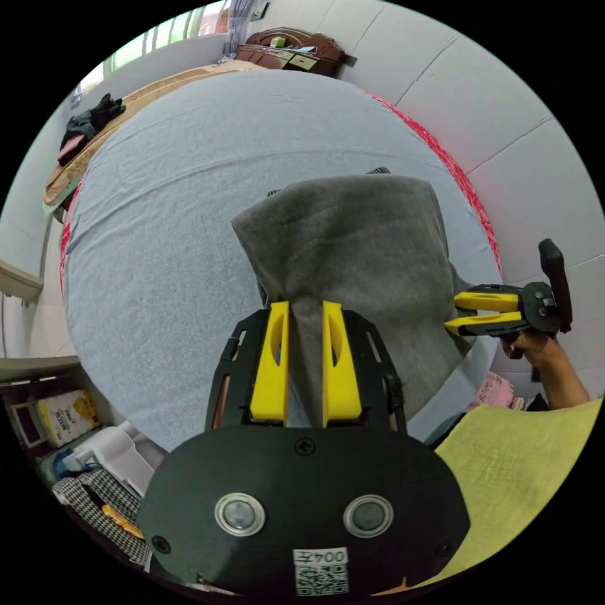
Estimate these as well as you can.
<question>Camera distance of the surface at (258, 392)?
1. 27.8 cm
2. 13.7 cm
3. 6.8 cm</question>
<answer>3.</answer>
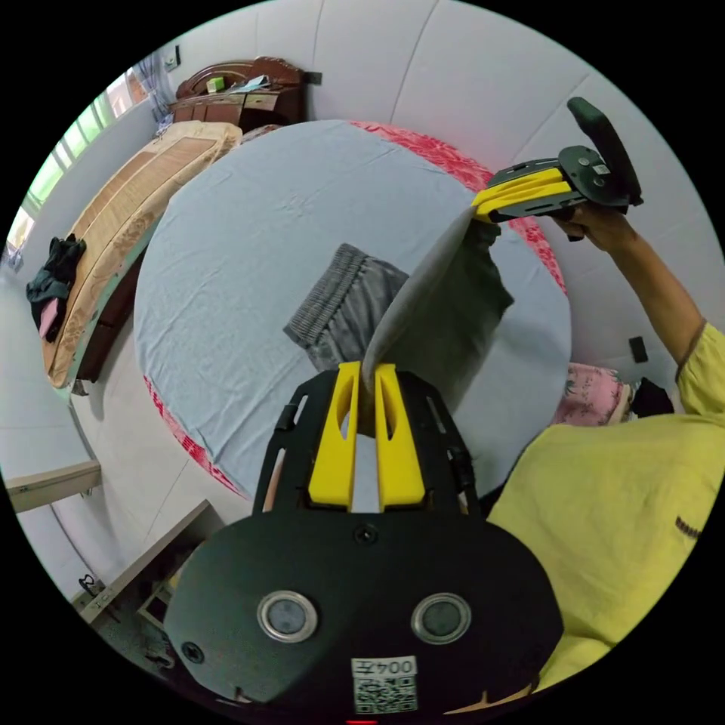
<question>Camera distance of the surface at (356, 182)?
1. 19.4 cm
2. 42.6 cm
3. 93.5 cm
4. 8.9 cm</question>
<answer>2.</answer>
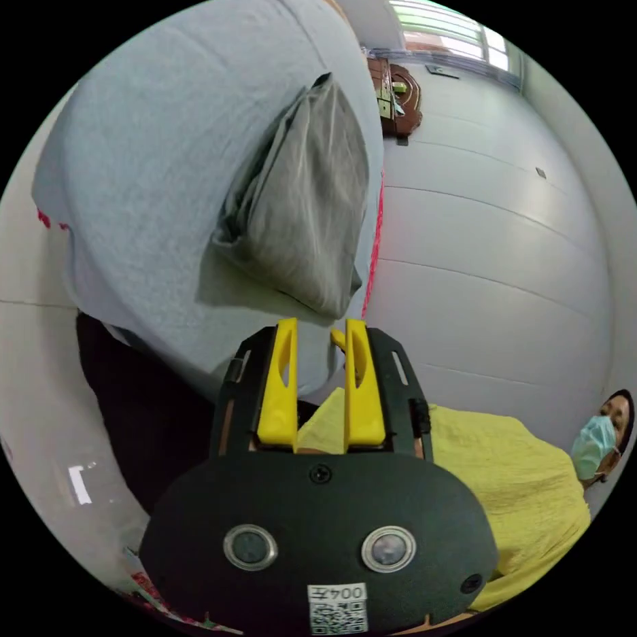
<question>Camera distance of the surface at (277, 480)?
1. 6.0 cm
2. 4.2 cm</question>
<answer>2.</answer>
